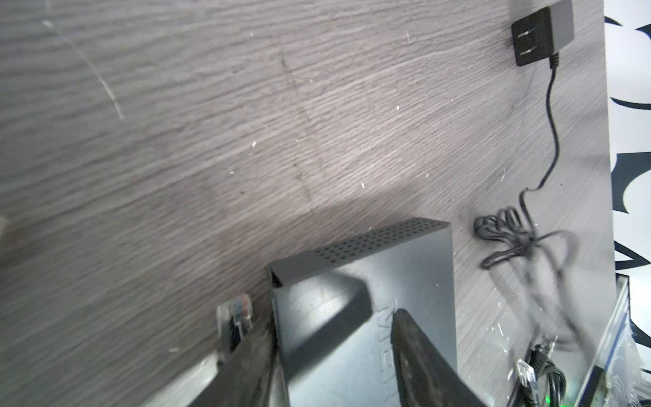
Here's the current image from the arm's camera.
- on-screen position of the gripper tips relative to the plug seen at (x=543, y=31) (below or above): Below
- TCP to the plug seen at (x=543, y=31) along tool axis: 0.162 meters
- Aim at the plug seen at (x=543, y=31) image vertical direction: Up
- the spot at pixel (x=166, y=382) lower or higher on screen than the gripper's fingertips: Lower
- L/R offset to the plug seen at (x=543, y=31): 0.179 meters to the right
